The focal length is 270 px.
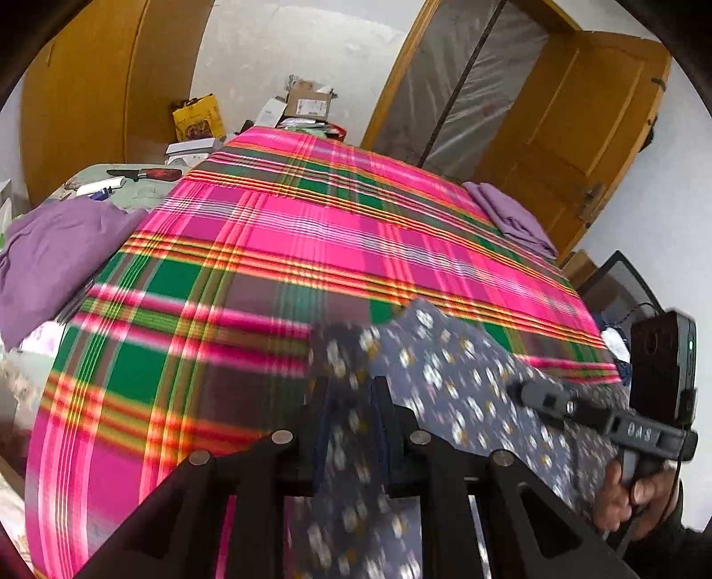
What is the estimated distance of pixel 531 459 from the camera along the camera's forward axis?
14.0 cm

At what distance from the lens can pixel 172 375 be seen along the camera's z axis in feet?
0.419

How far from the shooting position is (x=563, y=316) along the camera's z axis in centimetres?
35.5

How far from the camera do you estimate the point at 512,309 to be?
0.294 metres

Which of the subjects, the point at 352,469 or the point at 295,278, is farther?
the point at 295,278

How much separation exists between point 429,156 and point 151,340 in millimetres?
1850

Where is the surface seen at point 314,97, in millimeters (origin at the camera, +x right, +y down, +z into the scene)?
(-169, -950, 922)

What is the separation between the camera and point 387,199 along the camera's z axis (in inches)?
14.45

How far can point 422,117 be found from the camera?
4.310ft

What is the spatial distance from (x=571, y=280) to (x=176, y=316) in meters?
1.405

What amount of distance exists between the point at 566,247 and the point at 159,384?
1.200m

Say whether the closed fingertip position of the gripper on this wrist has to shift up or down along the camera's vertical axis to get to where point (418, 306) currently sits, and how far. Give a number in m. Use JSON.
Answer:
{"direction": "up", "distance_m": 0.039}

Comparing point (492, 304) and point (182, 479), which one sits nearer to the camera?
point (182, 479)

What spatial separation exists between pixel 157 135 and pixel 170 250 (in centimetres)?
114.7

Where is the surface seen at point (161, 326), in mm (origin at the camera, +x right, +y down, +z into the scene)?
(-122, 9, 143)

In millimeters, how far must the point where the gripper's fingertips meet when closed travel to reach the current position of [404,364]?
35

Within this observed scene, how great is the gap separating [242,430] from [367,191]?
342mm

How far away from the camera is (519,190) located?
43.98 inches

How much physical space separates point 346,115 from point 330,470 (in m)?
1.423

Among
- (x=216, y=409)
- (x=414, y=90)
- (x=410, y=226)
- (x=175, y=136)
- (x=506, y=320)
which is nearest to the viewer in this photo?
(x=216, y=409)

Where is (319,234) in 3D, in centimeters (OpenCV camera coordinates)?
(-3.2, -7.4, 25.4)

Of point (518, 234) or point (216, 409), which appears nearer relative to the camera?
point (216, 409)

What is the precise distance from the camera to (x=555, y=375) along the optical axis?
9.69 inches

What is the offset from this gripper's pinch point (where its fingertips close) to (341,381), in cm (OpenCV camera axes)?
(-0.6, 0.1, 0.4)

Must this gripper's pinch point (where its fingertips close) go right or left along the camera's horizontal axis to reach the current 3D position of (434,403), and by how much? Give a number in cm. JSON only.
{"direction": "right", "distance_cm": 4.6}

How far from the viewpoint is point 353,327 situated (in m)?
0.154

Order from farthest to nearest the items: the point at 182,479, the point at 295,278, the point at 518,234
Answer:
the point at 518,234, the point at 295,278, the point at 182,479
